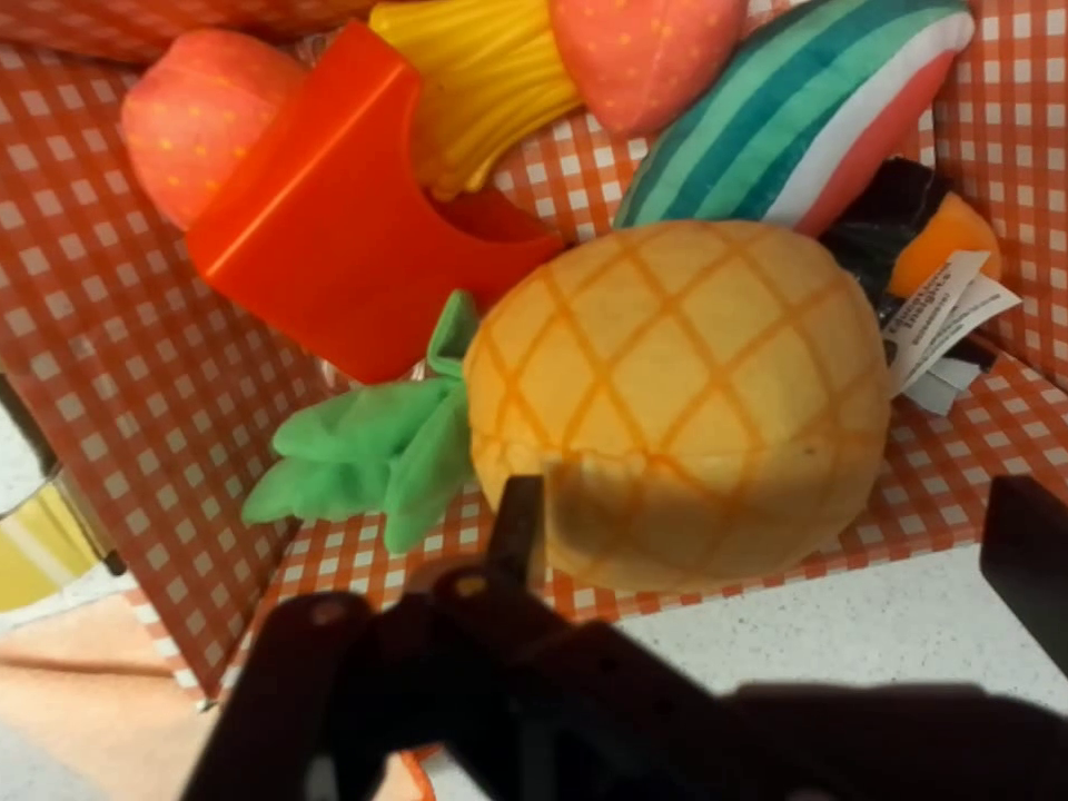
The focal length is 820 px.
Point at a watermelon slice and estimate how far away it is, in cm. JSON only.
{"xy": [774, 122], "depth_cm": 19.2}
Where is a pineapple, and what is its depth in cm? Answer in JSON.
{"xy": [674, 378], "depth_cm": 15.3}
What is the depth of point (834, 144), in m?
0.191
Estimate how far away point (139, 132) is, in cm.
19.1
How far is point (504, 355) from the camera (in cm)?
17.2
